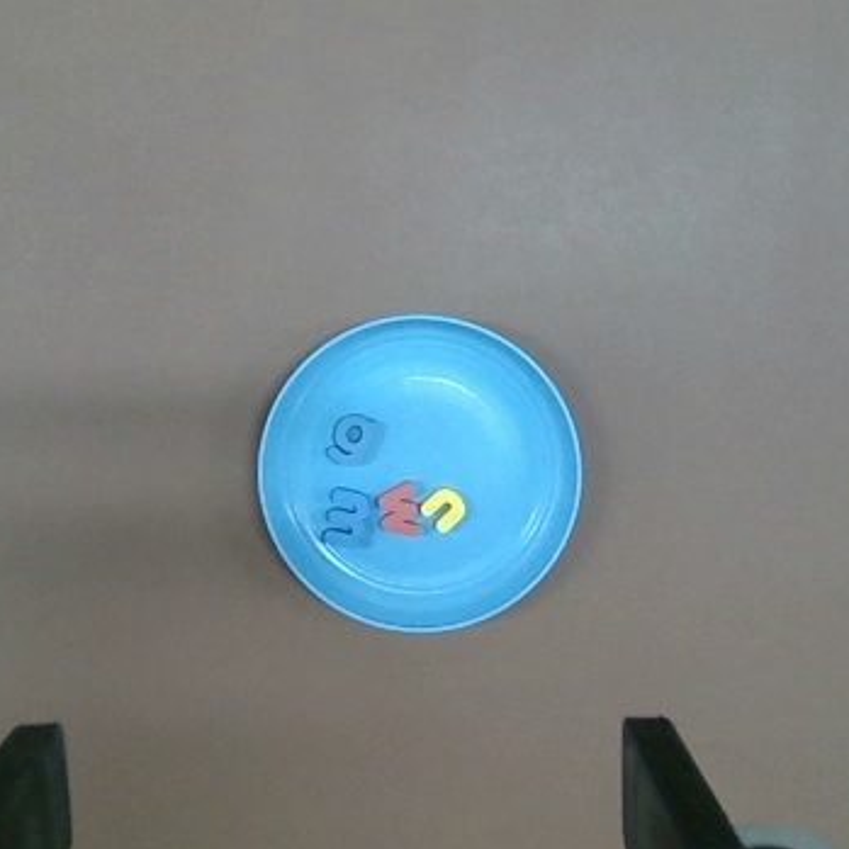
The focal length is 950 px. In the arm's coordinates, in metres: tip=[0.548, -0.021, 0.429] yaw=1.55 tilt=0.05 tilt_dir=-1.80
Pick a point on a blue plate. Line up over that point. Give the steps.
Blue plate: pixel (417, 458)
Where the gripper would land: (417, 414)
Gap right in the picture ~ 0.001 m
Gap up in the picture ~ -0.028 m
Picture right, in the arm's axes = (cos(yaw), sin(yaw)) = (cos(1.55), sin(1.55)) = (0.021, 1.000)
Picture up, in the arm's axes = (-sin(yaw), cos(yaw)) = (-1.000, 0.021)
Move = gap right * picture right + gap up * picture up = 0.001 * (0.021, 1.000) + (-0.028) * (-1.000, 0.021) = (0.028, 0.000) m
New position = tip + move = (0.548, -0.021) + (0.028, 0.000) = (0.576, -0.021) m
Distance to move = sqrt(0.028**2 + 0.000**2) = 0.028 m
Lined up before the move (within 0.02 m)? 0.028 >= 0.02, so no
